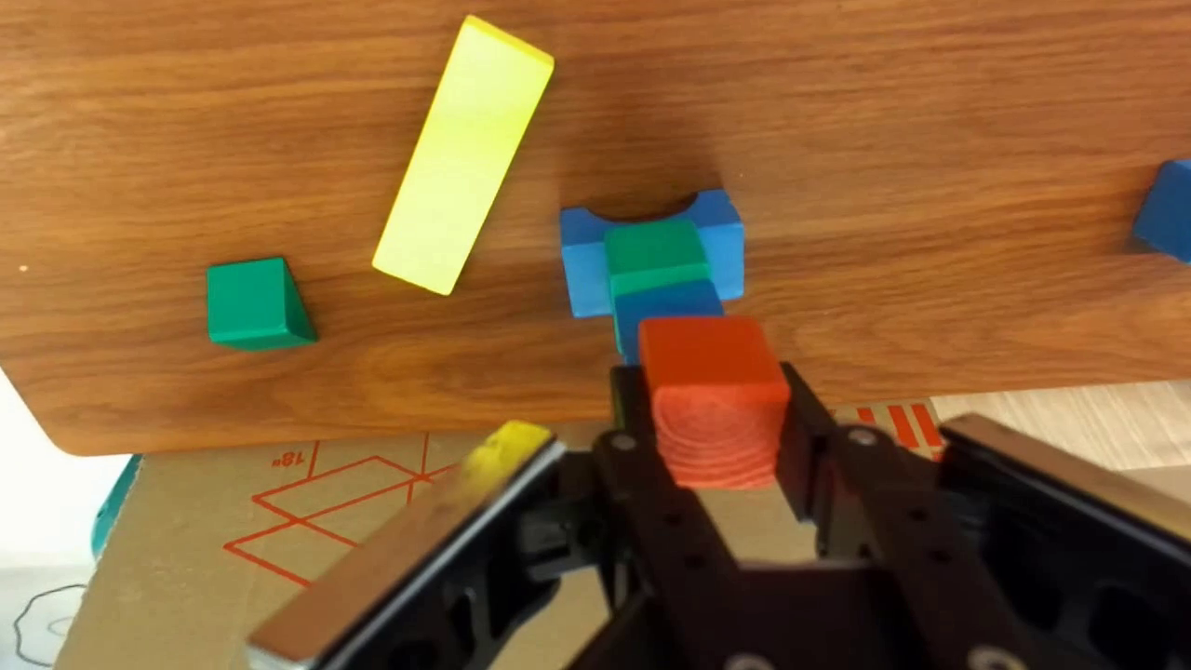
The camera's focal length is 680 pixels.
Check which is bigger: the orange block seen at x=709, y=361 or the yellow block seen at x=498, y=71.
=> yellow block
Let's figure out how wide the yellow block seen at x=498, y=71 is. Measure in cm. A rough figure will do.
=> 3
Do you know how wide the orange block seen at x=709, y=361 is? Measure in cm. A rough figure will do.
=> 3
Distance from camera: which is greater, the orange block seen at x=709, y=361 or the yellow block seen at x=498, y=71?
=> yellow block
